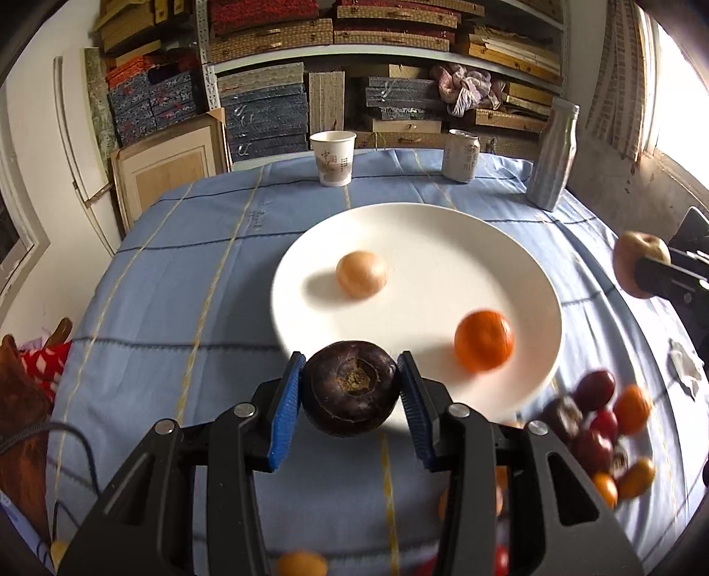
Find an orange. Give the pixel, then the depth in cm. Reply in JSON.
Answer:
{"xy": [484, 340], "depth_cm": 16.3}

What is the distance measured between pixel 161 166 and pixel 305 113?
0.714m

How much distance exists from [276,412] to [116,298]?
1.056ft

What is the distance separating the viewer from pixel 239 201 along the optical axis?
0.401 metres

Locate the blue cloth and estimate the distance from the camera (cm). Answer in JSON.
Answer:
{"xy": [177, 284], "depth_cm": 27.1}

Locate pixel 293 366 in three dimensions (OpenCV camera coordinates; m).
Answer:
(-0.023, 0.030, 0.106)

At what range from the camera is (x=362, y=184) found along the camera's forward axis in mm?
427

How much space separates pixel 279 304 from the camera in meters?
0.201

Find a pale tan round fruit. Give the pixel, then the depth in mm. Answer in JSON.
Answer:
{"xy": [361, 274], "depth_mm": 225}

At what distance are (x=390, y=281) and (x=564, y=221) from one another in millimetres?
374

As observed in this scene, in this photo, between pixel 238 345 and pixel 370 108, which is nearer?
pixel 238 345

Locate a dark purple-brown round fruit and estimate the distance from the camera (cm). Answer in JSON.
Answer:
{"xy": [349, 392], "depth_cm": 10.0}

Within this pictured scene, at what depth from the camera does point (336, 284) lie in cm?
25.2

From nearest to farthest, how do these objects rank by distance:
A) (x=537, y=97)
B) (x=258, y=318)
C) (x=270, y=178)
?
(x=258, y=318) < (x=270, y=178) < (x=537, y=97)

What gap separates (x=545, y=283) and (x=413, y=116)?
3.907 ft

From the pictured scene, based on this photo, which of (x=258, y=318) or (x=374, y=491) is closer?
(x=374, y=491)

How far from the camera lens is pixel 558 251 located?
0.301 meters

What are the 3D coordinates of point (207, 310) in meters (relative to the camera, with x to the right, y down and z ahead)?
(-0.143, 0.018, 0.245)

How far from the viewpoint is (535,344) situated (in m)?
0.185

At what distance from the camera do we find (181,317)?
0.238 meters

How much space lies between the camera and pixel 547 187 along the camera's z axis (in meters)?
0.360

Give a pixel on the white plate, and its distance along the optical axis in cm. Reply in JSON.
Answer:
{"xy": [523, 284], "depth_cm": 23.2}
